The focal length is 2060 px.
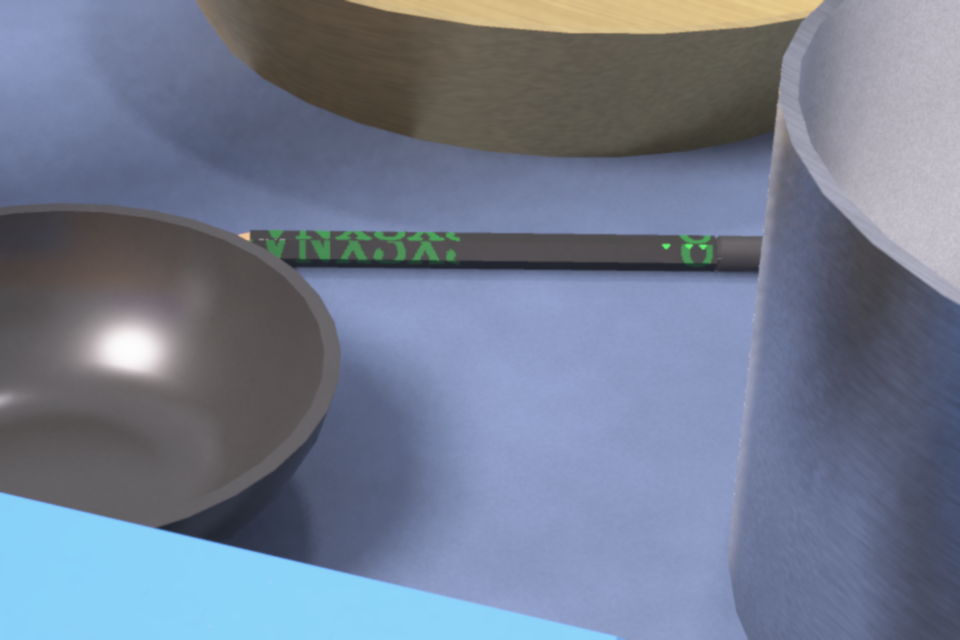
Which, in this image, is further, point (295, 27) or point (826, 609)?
point (295, 27)

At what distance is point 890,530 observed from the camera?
306 millimetres

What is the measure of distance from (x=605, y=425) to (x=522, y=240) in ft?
0.20

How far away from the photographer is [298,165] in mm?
492

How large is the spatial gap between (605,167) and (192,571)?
23.8 centimetres

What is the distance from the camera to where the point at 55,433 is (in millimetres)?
394

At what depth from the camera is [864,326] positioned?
0.30m

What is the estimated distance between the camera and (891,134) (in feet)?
1.29

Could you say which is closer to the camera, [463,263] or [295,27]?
[463,263]

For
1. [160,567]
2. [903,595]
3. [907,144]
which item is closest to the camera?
[160,567]

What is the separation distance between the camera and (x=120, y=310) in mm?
409

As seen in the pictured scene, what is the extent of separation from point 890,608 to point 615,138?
0.675 feet

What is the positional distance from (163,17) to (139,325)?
0.17 metres

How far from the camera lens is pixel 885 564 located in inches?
12.17

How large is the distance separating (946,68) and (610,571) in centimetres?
11.6

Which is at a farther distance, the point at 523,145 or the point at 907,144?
the point at 523,145

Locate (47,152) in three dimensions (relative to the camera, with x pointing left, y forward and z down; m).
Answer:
(0.103, 0.492, -0.040)

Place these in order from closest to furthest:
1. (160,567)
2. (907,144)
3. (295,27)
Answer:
(160,567) < (907,144) < (295,27)

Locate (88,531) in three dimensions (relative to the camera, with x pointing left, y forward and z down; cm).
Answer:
(5.5, 28.9, 3.0)

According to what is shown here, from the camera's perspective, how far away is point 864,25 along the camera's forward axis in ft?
1.21

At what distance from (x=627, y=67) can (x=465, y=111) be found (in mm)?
43

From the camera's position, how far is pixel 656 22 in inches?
21.97

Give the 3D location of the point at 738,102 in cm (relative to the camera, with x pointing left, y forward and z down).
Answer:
(-6.2, 49.4, -5.2)
